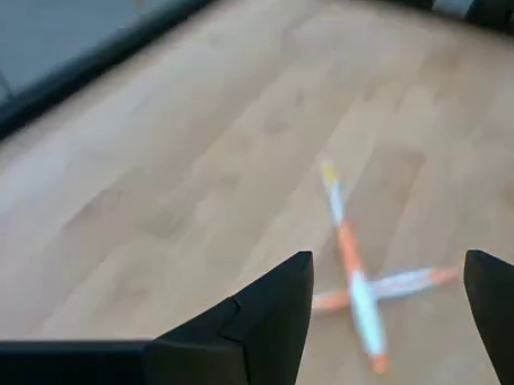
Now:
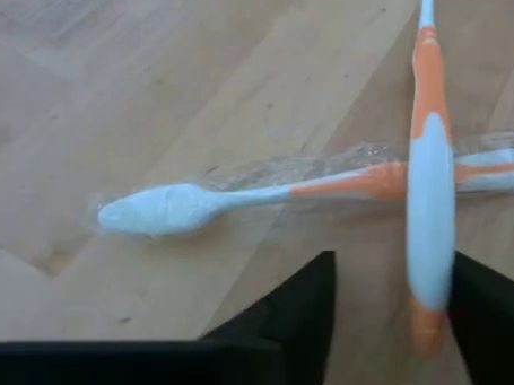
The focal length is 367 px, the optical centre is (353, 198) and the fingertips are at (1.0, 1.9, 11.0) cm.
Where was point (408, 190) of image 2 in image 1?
[352, 302]
